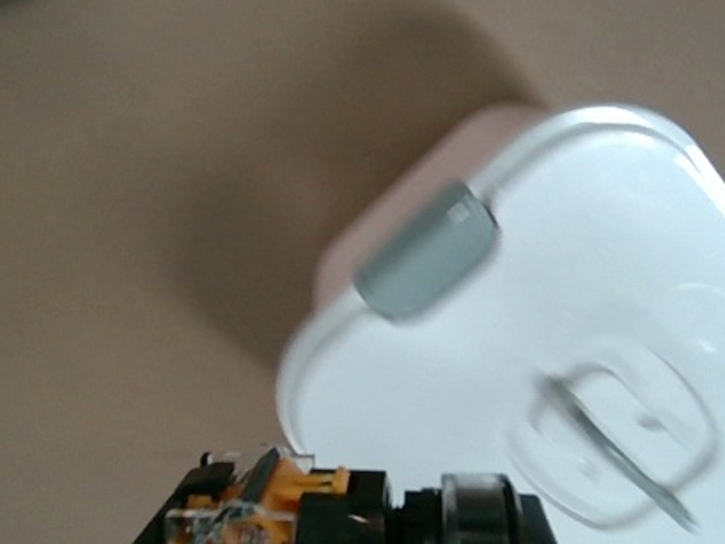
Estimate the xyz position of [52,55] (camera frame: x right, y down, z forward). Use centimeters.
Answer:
(-17.2, -12.0, 39.1)

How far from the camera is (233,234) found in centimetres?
44.7

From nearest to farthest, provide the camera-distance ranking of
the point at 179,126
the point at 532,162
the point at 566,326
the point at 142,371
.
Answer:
the point at 532,162 < the point at 566,326 < the point at 179,126 < the point at 142,371

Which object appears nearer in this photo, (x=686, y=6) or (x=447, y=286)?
(x=447, y=286)

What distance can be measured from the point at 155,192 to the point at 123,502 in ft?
0.821

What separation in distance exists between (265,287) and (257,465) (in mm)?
330

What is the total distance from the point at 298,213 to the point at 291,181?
0.071ft

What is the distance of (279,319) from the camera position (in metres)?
0.477

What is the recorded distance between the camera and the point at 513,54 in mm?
419

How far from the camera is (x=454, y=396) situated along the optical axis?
32.9cm

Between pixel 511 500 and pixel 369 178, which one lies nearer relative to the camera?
pixel 511 500

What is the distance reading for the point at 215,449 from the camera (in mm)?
515

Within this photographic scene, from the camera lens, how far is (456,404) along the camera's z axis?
0.331m

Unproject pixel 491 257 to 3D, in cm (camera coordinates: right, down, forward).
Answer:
(5.7, -0.6, 29.8)

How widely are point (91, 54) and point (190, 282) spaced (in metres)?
0.150

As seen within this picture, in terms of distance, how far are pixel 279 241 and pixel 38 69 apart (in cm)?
16.9

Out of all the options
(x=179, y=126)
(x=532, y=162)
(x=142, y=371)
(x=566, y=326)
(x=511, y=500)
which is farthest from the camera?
(x=142, y=371)

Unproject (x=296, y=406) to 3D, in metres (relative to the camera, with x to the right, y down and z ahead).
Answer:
(-0.031, 0.063, 0.323)

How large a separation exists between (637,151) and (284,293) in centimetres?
25.8

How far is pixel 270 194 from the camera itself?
43.9 centimetres

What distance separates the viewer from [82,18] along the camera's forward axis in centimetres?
38.5

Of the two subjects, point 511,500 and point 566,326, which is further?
point 566,326

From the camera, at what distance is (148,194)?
0.430 meters
